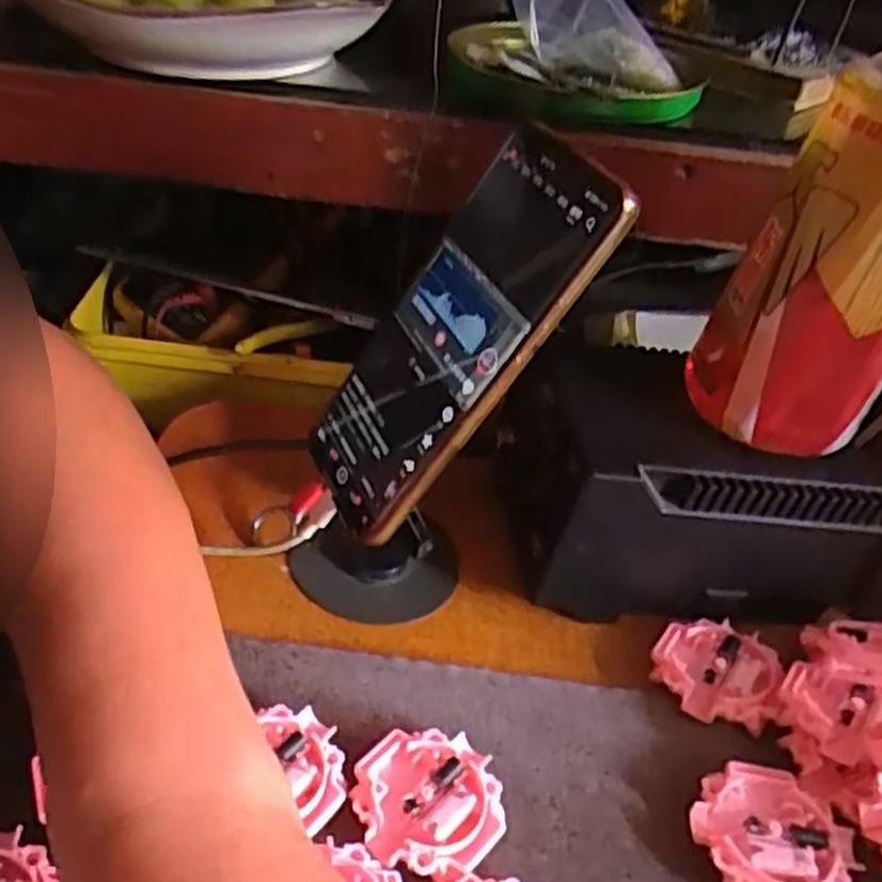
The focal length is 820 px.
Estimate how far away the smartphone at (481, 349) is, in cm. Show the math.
Edge pixels: (589, 159), (334, 502)
Physical size across the view ≈ 16.8 cm
Size in the image = √((589 − 334)² + (502 − 159)²) = 427 px
Distance from the camera = focal length × physical size / size in the image = 820 × 16.8 / 427 = 32.3 cm
